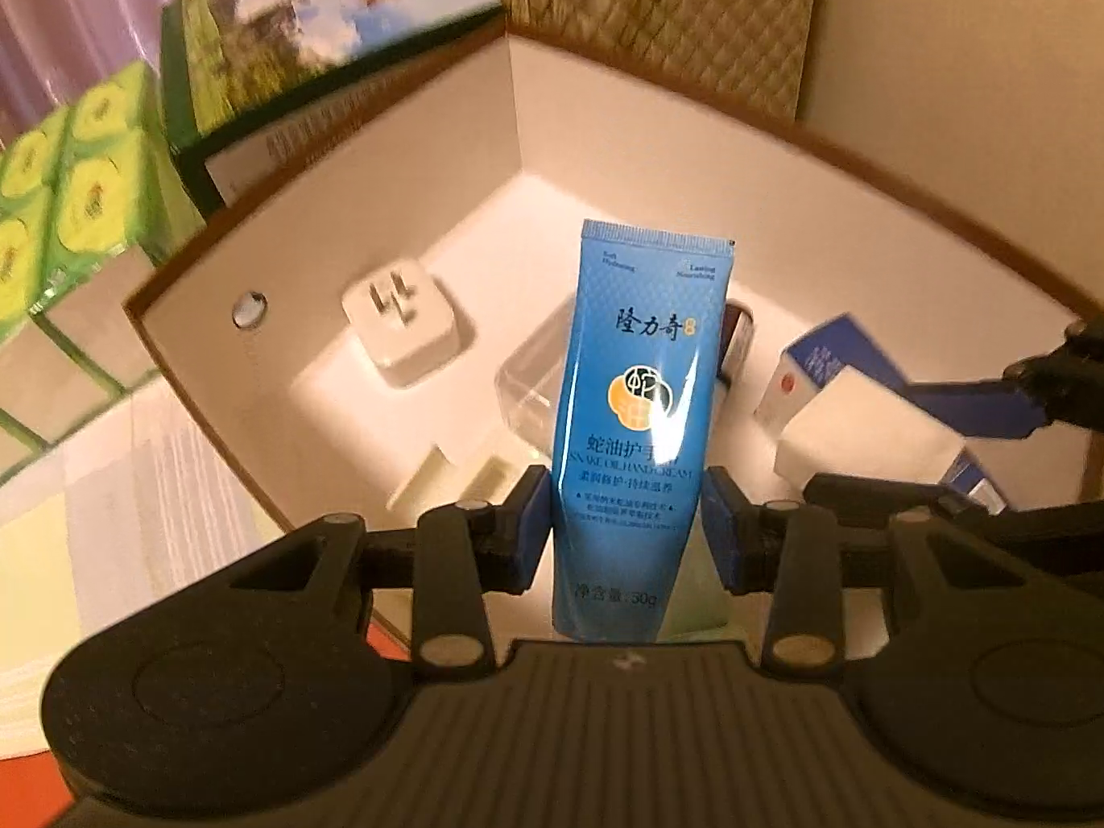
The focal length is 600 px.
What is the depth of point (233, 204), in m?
0.207
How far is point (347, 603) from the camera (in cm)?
7.2
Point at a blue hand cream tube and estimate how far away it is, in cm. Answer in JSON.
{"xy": [633, 419], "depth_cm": 14.2}
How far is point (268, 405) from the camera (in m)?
0.275
